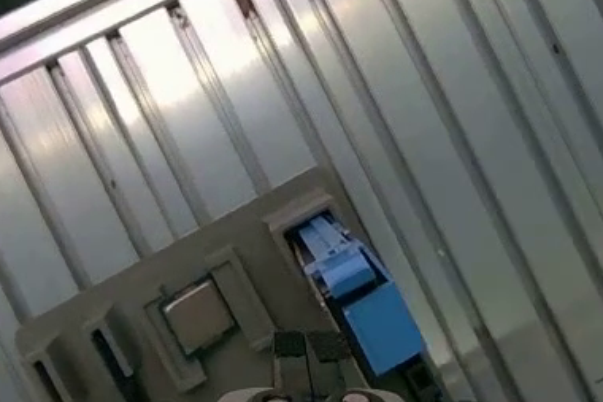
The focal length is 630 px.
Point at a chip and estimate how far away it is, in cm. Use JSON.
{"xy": [192, 315], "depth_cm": 35.5}
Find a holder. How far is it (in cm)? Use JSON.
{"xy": [134, 277], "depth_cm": 36.4}
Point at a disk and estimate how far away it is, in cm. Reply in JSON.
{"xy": [364, 309], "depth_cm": 21.8}
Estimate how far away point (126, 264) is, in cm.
37.3
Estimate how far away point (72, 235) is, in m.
0.372
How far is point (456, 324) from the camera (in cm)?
37.9
